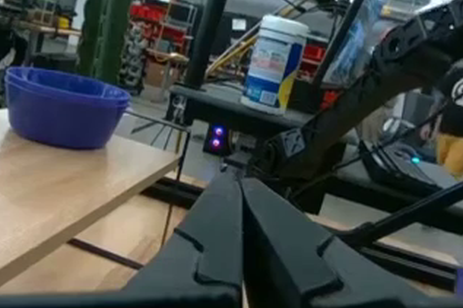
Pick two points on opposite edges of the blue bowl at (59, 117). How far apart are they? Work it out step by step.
Actual size ≈ 10.3 cm
Edge pixels: (8, 101), (119, 119)
Size in pixels = √((119 − 8)² + (119 − 101)²) = 112 px
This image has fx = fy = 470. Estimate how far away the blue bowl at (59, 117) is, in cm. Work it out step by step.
Distance from the camera = focal length × actual size / size in pixels = 470 × 10.3 / 112 = 43.2 cm
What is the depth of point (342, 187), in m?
0.968
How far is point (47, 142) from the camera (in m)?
0.438
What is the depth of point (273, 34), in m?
1.004
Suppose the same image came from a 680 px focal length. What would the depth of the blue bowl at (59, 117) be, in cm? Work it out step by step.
Distance from the camera = focal length × actual size / size in pixels = 680 × 10.3 / 112 = 62.5 cm
